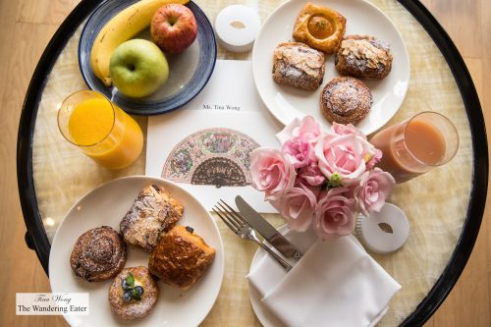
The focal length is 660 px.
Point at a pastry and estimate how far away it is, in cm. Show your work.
Position in the image: (150, 217)
Endpoints: (129, 243), (170, 193)
Size in pixels = √((170 − 129)² + (243 − 193)²) = 65 px
Physical size ≈ 8.5 cm
Depth = focal length × physical size ÷ size in pixels = 660 × 8.5 ÷ 65 = 86.3 cm
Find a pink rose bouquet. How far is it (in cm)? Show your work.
Position in the image: (321, 177)
Endpoints: (250, 162), (391, 190)
Size in pixels = √((391 − 250)² + (190 − 162)²) = 144 px
Physical size ≈ 15.6 cm
Depth = focal length × physical size ÷ size in pixels = 660 × 15.6 ÷ 144 = 71.5 cm
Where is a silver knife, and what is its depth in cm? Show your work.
Position in the image: (266, 230)
Endpoints: (236, 200), (299, 258)
Size in pixels = √((299 − 236)² + (258 − 200)²) = 86 px
Physical size ≈ 11.3 cm
Depth = focal length × physical size ÷ size in pixels = 660 × 11.3 ÷ 86 = 86.7 cm
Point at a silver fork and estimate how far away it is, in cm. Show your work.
Position in the image: (244, 229)
Endpoints: (216, 204), (289, 269)
Size in pixels = √((289 − 216)² + (269 − 204)²) = 98 px
Physical size ≈ 13.0 cm
Depth = focal length × physical size ÷ size in pixels = 660 × 13.0 ÷ 98 = 87.6 cm
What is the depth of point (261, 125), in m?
0.934
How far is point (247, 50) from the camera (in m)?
0.960
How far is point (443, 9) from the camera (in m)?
1.226
